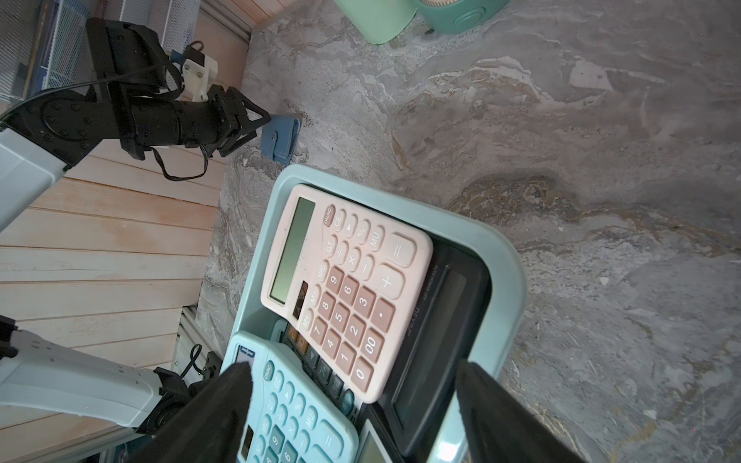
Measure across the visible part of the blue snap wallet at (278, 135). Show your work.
Actual size ≈ 8.7 cm
Opposite edges: (270, 159), (286, 115)
Size in pixels = √((286 − 270)² + (159 − 115)²) = 47 px
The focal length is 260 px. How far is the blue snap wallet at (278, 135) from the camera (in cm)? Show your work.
Distance = focal length × actual size / size in pixels = 260 × 8.7 / 47 = 48.1 cm
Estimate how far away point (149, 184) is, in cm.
61.5
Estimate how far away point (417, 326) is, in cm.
16.7
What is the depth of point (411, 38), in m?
0.349
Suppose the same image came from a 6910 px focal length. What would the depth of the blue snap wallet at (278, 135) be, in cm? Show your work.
Distance = focal length × actual size / size in pixels = 6910 × 8.7 / 47 = 1279.1 cm
